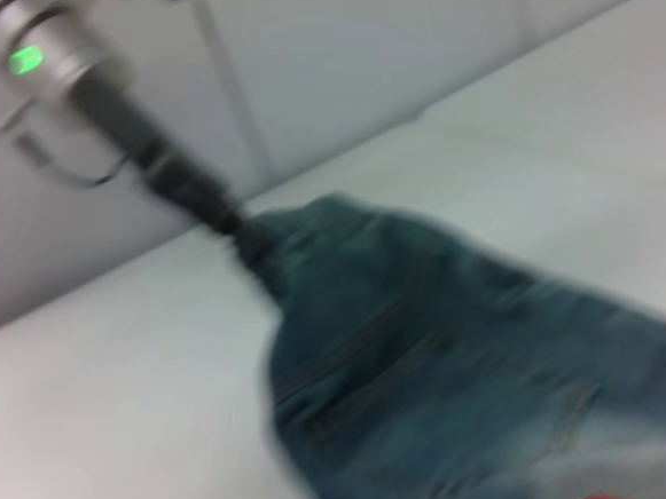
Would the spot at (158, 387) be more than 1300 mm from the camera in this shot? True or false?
False
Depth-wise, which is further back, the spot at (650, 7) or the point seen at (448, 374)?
spot at (650, 7)
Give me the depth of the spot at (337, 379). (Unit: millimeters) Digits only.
437
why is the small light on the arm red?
The light on the arm is green, not red.
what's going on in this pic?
A robot arm with a dark gripper is holding a piece of blue denim-like clothing over a white surface.
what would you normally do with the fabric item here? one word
Wear
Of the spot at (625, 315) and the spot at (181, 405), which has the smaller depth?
spot at (625, 315)
